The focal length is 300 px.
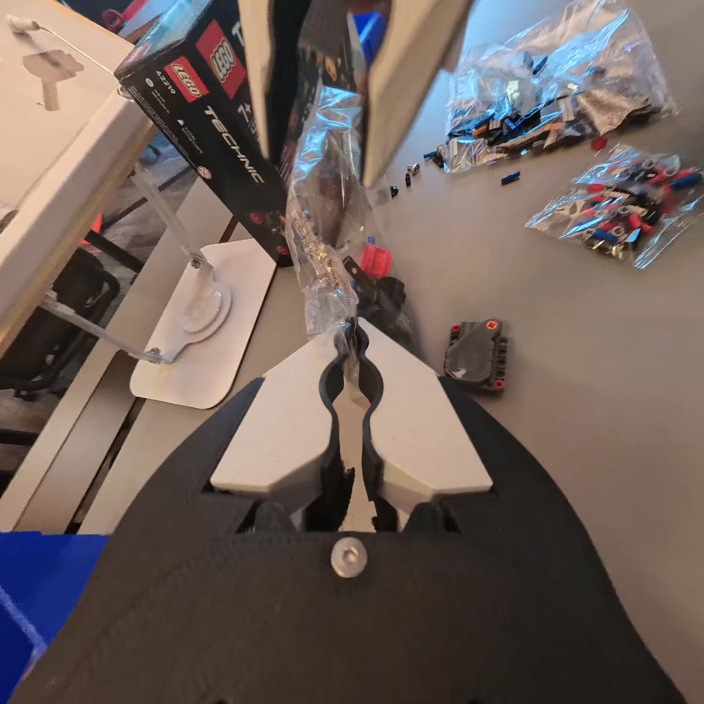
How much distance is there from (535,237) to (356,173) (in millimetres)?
186

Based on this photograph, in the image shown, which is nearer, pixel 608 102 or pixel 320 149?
pixel 320 149

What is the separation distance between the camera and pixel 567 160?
262 millimetres

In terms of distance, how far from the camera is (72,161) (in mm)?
203

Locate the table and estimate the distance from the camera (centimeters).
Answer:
(532, 380), 20.3 centimeters

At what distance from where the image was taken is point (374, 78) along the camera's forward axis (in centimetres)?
8.4

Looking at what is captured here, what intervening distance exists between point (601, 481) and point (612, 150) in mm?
260

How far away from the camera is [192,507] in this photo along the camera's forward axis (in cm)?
6.0

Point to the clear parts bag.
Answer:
(329, 237)

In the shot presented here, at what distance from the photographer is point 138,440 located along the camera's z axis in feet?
1.068

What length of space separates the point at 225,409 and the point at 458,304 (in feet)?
0.698

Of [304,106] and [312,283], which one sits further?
[304,106]

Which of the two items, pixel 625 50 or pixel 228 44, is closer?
pixel 228 44

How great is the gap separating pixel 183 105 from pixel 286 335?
190mm

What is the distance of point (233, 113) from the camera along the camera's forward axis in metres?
0.202

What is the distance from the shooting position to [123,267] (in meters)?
2.115

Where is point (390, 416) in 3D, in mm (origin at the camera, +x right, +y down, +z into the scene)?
(10, 18, 81)

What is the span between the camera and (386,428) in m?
0.077

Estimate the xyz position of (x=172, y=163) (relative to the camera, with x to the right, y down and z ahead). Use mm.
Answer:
(-1608, -1694, 2652)
